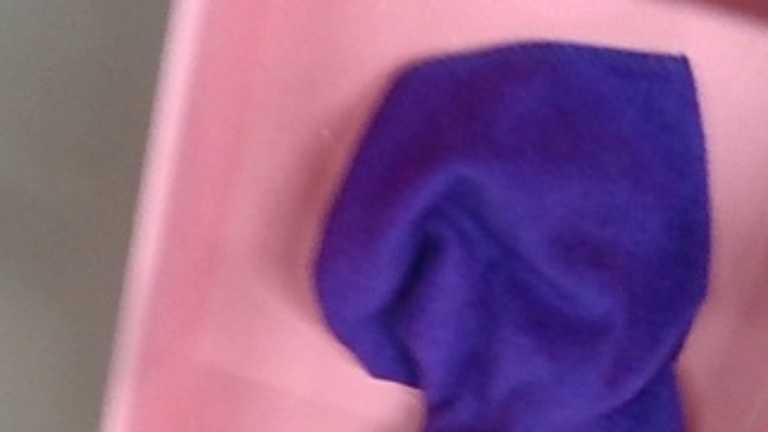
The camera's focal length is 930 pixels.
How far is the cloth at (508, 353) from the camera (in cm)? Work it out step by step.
Physical size ≈ 12.1 cm
Opposite edges: (351, 353), (680, 353)
Size in pixels = 680 - 351 = 329 px
Depth = focal length × physical size / size in pixels = 930 × 12.1 / 329 = 34.2 cm
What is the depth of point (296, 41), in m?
0.326
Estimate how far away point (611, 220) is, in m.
0.314
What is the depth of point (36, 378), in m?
0.395
